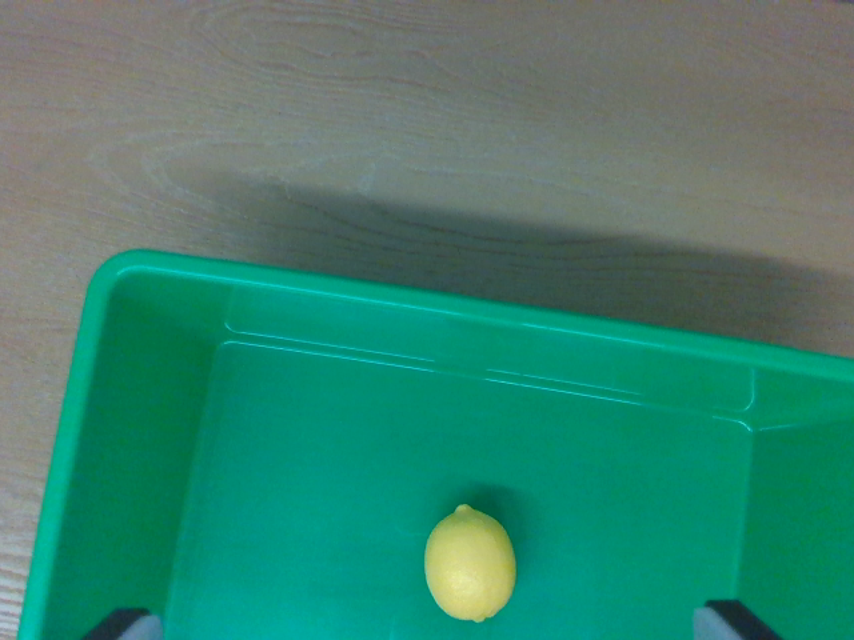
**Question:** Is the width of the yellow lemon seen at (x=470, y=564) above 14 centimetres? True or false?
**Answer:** False

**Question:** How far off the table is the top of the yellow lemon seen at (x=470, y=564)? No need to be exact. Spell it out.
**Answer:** Five centimetres

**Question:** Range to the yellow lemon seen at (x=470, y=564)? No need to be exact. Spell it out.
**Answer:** Forty-six centimetres

